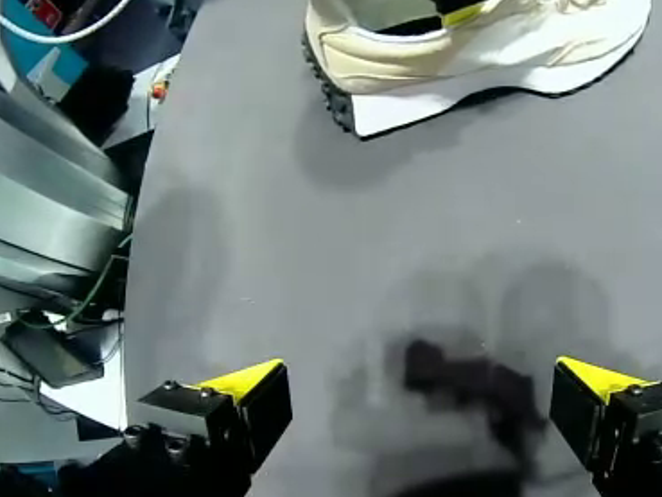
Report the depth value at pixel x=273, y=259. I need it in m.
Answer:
Roughly 0.286 metres
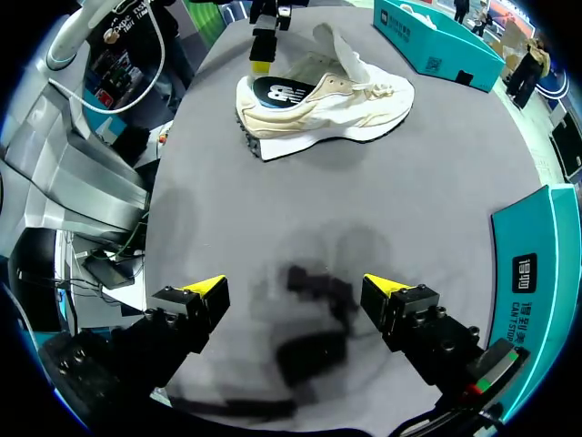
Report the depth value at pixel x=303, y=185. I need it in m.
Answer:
Roughly 0.265 metres
